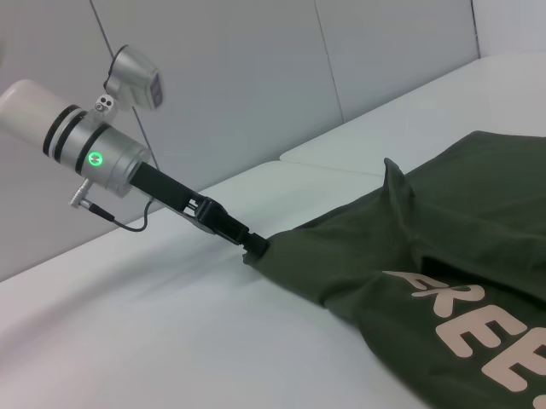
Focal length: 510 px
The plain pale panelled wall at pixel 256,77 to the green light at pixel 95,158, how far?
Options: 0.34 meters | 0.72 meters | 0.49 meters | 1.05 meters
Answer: 0.49 meters
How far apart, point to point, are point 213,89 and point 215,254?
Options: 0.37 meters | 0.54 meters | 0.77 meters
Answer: 0.37 meters
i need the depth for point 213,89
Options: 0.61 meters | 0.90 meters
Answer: 0.90 meters
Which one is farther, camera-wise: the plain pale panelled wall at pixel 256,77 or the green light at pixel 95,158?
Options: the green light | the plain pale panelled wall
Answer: the plain pale panelled wall
